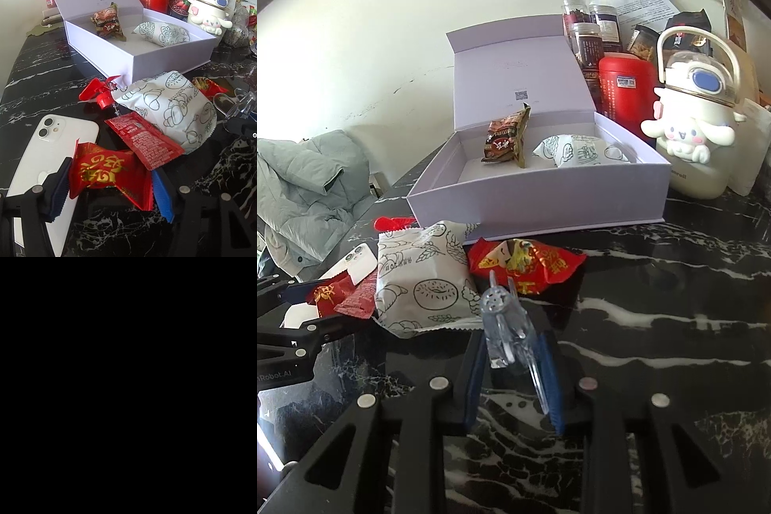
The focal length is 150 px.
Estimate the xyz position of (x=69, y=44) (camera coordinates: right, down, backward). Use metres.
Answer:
(-0.126, -0.185, -0.271)

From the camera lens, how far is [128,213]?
0.112m

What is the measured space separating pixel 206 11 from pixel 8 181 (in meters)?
0.447

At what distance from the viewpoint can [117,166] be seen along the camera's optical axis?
0.321 ft

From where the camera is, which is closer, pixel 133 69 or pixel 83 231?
pixel 83 231

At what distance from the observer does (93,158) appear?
103mm

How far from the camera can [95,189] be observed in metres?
0.122

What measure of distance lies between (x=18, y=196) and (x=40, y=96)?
0.159 metres

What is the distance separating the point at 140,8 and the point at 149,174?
1.316ft

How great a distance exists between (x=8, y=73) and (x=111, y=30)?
57.9 centimetres

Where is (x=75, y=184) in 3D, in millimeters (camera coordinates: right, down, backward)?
(-35, 38, -91)

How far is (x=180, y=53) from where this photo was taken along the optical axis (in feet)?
0.589

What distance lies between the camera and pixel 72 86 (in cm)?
19.2

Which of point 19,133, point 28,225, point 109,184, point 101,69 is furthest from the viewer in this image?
point 101,69

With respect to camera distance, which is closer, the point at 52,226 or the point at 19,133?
the point at 52,226

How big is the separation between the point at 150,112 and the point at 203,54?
196mm

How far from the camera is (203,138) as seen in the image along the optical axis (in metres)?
0.134

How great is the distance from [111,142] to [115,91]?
0.050 m

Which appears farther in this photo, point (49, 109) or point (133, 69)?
point (49, 109)

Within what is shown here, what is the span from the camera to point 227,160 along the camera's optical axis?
14.3 centimetres

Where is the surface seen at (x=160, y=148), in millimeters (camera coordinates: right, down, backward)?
(25, 16, -115)

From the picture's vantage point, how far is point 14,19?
1.056 feet

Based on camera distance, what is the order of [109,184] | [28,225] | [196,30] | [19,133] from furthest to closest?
[196,30]
[19,133]
[109,184]
[28,225]
